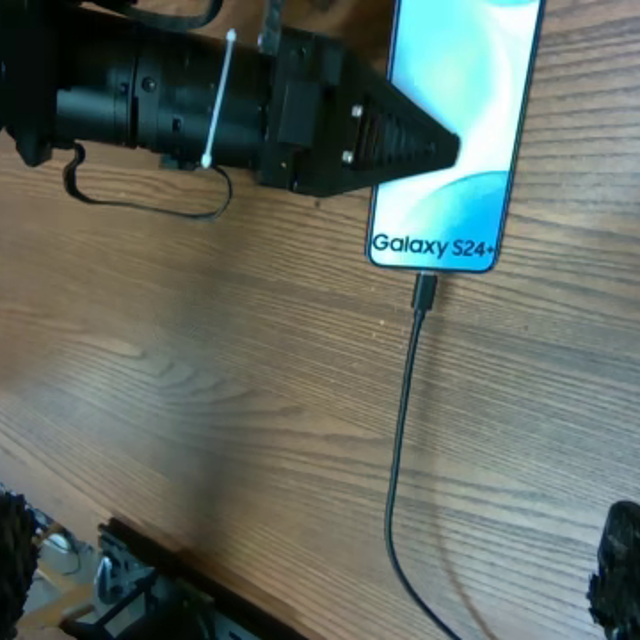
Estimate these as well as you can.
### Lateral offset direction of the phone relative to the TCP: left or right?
right

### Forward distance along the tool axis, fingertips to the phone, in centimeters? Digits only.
26.5

